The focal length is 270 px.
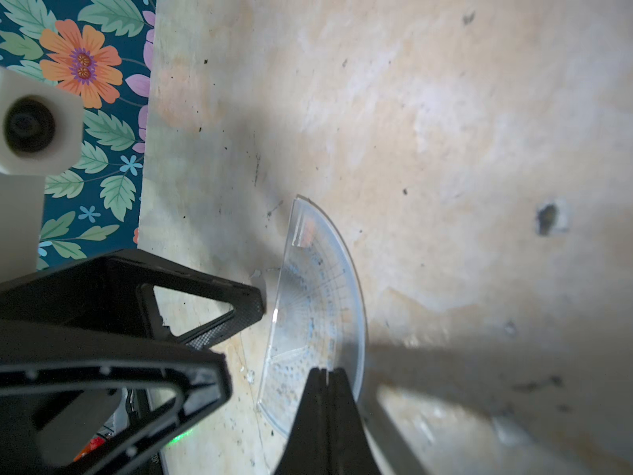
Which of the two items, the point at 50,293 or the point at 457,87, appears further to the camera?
the point at 50,293

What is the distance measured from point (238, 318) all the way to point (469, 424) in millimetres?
98

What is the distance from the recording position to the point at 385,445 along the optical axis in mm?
85

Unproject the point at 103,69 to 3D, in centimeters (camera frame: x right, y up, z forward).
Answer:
(-33.8, 24.9, 42.6)

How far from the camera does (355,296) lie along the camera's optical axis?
0.094 metres

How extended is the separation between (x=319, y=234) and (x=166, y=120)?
10.51 inches

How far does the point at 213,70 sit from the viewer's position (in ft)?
0.631

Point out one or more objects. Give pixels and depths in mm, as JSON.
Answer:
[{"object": "protractor", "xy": [316, 312], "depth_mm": 109}]

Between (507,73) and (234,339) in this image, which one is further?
(234,339)

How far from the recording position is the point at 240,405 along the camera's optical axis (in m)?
0.157

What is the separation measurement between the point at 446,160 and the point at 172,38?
324 millimetres

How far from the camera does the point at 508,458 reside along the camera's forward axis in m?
0.061

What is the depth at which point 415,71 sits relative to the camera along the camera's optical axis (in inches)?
3.01

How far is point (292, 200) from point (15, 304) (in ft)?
0.318

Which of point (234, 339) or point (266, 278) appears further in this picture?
point (234, 339)

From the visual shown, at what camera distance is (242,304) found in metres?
0.125

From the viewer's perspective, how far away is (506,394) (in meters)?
0.061

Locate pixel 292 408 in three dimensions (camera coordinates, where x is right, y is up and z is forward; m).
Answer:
(-0.010, -0.071, 0.121)
